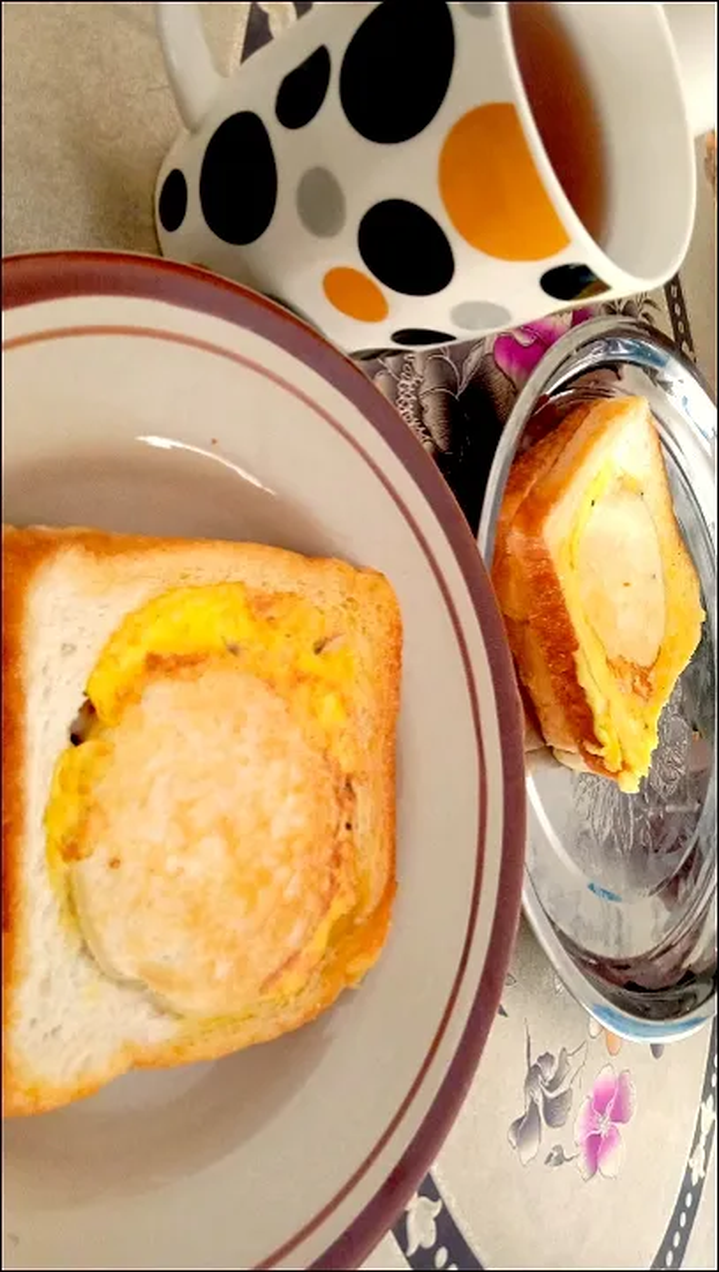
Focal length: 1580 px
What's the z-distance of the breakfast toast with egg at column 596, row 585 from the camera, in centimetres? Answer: Depth: 42.1 centimetres.
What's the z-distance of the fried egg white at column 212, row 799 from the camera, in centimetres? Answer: Depth: 30.9 centimetres.
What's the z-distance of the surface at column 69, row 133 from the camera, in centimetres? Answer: Depth: 32.6 centimetres.
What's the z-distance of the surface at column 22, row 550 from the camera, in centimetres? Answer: Depth: 29.3 centimetres.
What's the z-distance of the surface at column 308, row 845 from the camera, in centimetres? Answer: Depth: 32.3 centimetres.
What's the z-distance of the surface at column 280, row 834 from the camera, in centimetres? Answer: Depth: 31.8 centimetres.
